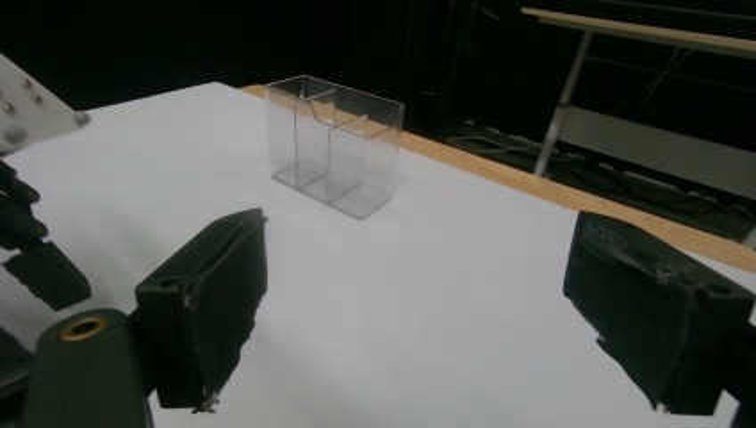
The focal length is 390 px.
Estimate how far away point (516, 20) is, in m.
1.939
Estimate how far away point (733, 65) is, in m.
1.400
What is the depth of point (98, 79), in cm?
116.2
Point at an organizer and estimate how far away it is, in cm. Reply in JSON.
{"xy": [348, 147], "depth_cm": 34.1}
